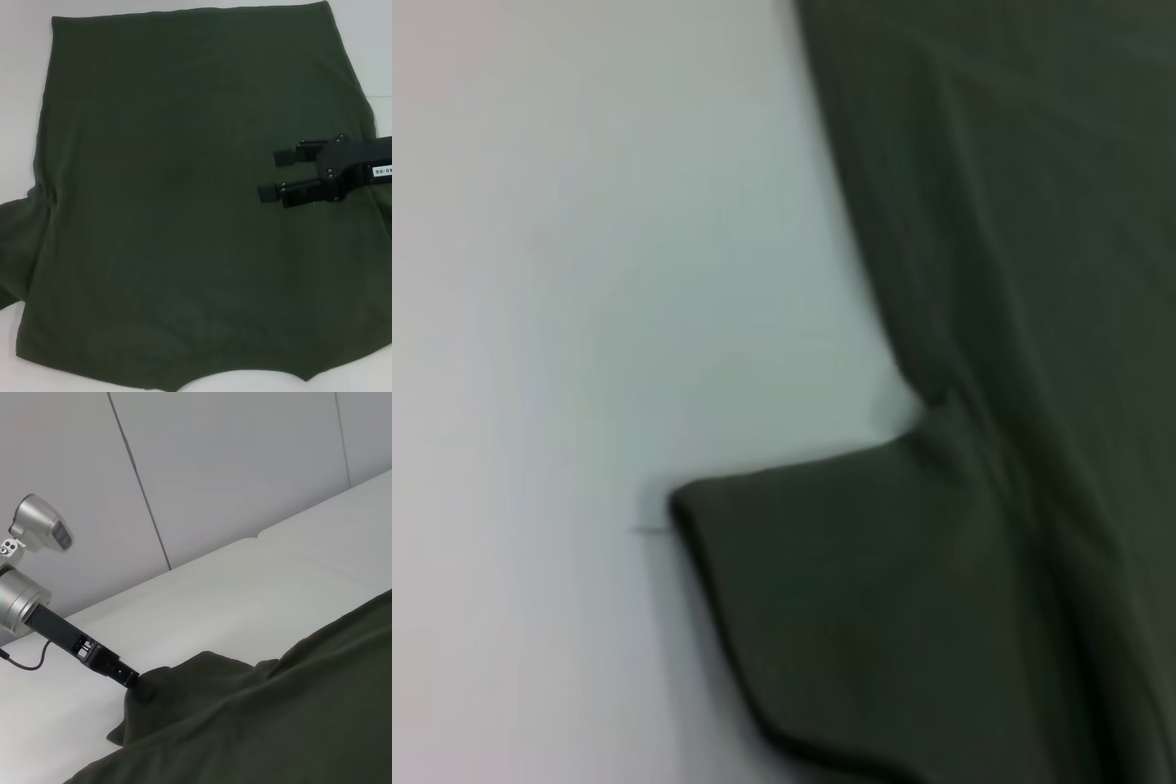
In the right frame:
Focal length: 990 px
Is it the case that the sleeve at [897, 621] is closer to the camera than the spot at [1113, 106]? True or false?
True.
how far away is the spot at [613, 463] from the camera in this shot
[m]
0.206
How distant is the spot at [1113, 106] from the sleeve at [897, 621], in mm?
322
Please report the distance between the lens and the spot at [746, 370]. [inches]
9.6
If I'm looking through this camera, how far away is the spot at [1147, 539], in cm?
29.6
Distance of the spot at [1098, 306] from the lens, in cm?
35.6
